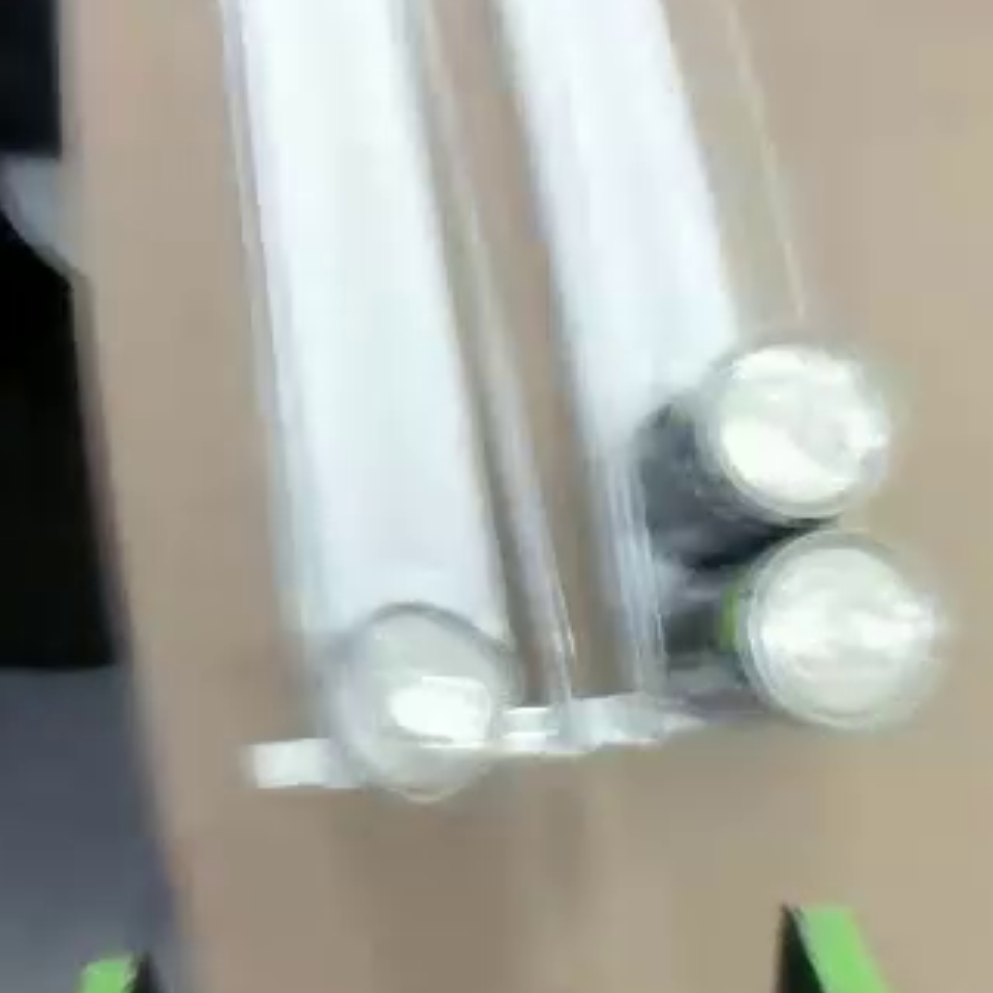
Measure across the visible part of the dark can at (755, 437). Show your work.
Physical size ≈ 4.9 cm
Opposite edges: (723, 364), (796, 528)
Size in pixels = √((796 - 723)² + (528 - 364)²) = 180 px
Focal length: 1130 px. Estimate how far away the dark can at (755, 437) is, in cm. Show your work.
Depth = focal length × physical size / size in pixels = 1130 × 4.9 / 180 = 30.8 cm
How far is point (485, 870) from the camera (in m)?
0.436
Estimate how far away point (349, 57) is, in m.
0.447
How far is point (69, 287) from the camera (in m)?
0.973
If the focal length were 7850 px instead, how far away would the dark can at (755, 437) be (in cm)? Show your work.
Depth = focal length × physical size / size in pixels = 7850 × 4.9 / 180 = 213.7 cm
